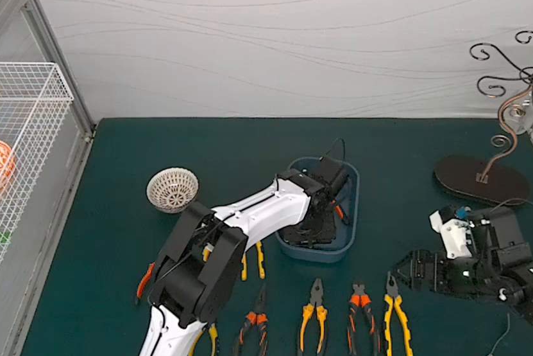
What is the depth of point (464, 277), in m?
0.712
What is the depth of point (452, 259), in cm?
75.0
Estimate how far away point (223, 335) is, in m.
0.880
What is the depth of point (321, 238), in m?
0.913
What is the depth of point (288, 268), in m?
0.992
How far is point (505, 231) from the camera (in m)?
0.653
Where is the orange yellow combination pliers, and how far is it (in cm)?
(316, 304), 90.9 cm
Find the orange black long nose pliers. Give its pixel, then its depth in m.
(253, 319), 0.885 m
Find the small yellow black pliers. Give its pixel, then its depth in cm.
(392, 299), 91.4 cm
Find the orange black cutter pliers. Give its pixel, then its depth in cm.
(360, 300), 91.2 cm
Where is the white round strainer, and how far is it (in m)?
(173, 189), 1.082 m
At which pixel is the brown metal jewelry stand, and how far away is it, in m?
(462, 175), 1.110 m
